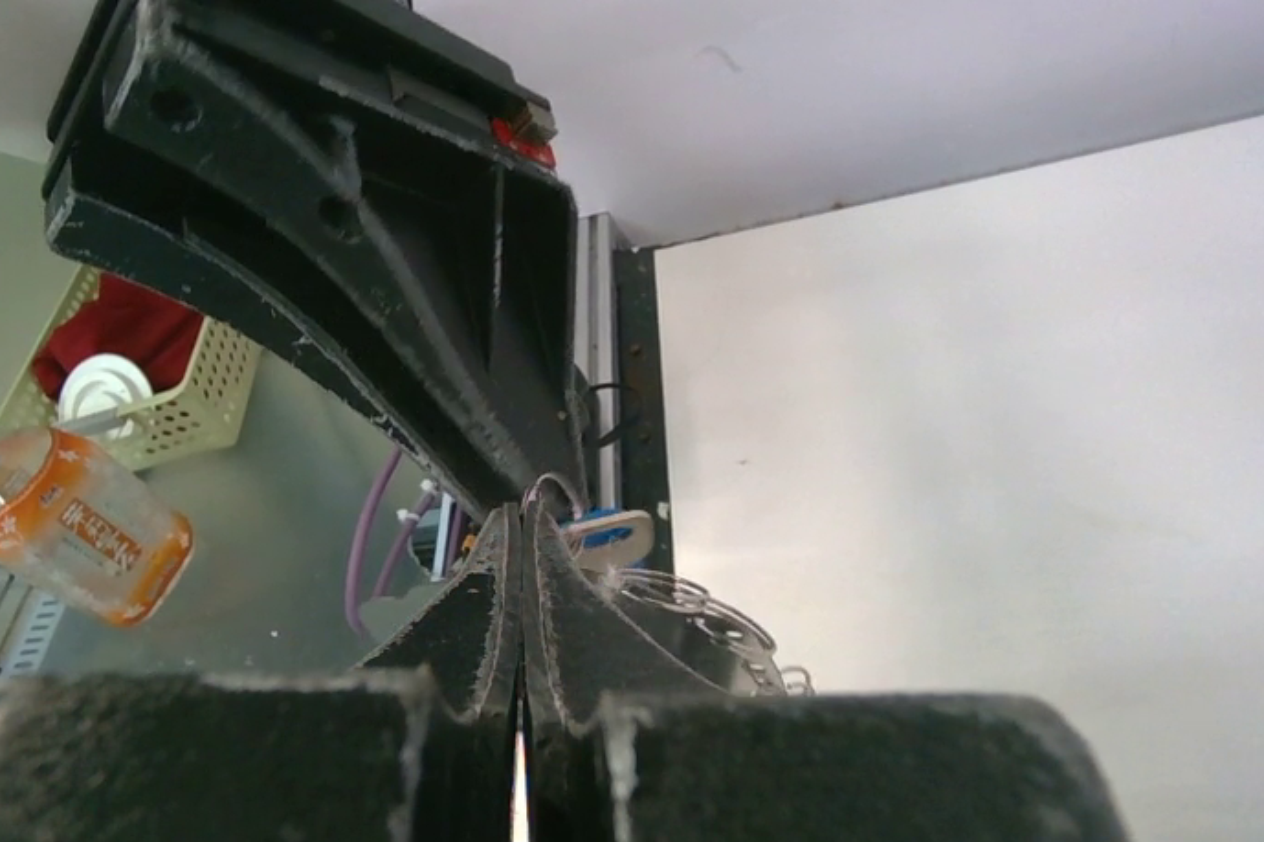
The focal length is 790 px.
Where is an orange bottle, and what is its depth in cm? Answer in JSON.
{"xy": [55, 512], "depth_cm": 51.9}
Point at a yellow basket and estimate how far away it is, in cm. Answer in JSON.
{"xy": [184, 421], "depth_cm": 66.4}
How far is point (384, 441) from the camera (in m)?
0.636
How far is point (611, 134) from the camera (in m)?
0.655
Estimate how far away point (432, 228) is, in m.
0.174
